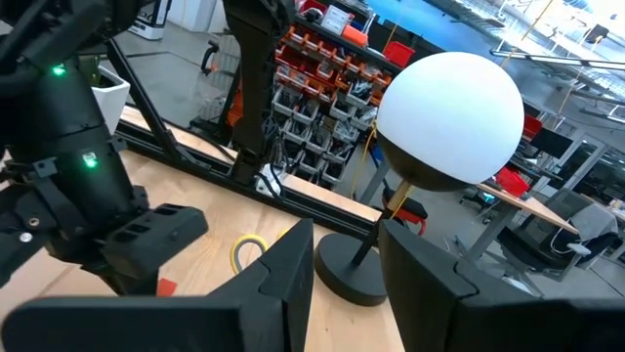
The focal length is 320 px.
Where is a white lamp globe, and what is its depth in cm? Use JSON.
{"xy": [450, 112], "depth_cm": 39.7}
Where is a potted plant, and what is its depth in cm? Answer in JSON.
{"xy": [101, 78], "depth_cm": 50.2}
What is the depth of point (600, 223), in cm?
254.6
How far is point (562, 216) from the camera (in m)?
2.77
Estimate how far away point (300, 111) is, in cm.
220.3
